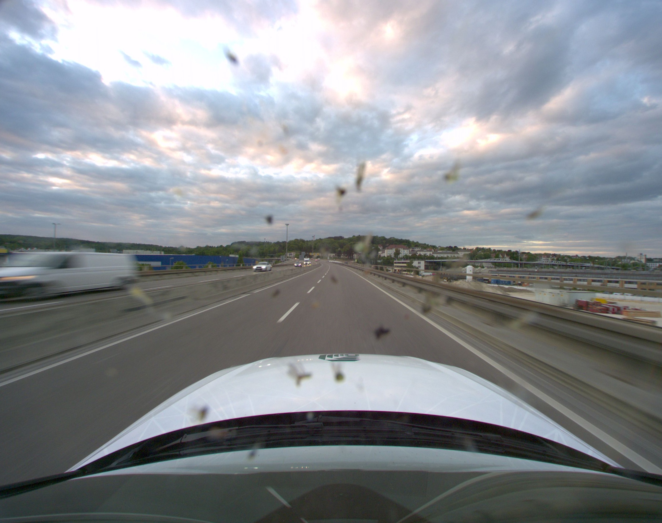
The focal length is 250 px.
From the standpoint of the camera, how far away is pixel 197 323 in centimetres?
623

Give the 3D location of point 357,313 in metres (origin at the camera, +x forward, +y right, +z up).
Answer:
(7.10, 0.63, -1.52)

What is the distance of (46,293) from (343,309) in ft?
39.3

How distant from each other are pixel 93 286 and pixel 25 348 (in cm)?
905

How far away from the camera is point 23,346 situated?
14.0ft

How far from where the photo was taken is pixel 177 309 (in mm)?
7773

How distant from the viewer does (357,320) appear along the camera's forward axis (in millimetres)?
6375

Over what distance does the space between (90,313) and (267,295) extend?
6.22 metres

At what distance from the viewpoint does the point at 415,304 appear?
8535mm

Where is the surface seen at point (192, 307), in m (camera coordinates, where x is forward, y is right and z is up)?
(8.24, -4.76, -1.56)

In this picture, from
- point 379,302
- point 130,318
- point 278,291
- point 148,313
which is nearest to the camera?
point 130,318

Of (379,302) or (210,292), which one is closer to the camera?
(379,302)

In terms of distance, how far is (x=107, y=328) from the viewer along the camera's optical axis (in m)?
5.53

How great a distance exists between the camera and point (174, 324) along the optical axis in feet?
20.4

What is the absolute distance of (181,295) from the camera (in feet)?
28.9

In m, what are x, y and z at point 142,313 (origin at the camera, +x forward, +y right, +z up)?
(6.90, -5.38, -1.47)

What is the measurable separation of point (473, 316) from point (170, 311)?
8.42 m

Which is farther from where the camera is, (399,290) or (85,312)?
(399,290)

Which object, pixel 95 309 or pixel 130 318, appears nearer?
pixel 95 309

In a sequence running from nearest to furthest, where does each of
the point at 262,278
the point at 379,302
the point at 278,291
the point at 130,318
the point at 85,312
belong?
the point at 85,312 → the point at 130,318 → the point at 379,302 → the point at 278,291 → the point at 262,278

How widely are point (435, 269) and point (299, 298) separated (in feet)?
18.1

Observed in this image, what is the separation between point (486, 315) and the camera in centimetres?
569

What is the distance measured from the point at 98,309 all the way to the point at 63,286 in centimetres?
695
